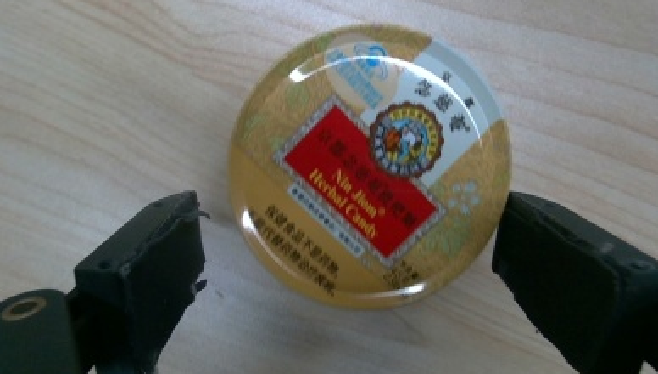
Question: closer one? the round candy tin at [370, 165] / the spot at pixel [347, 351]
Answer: round candy tin at [370, 165]

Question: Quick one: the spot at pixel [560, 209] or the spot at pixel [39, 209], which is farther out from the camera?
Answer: spot at pixel [39, 209]

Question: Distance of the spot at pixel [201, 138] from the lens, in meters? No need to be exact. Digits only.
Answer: 0.11

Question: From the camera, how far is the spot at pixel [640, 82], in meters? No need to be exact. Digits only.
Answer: 0.11

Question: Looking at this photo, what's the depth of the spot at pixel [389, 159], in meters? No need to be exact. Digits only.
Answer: 0.09

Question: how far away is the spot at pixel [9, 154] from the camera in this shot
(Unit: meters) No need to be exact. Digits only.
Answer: 0.10

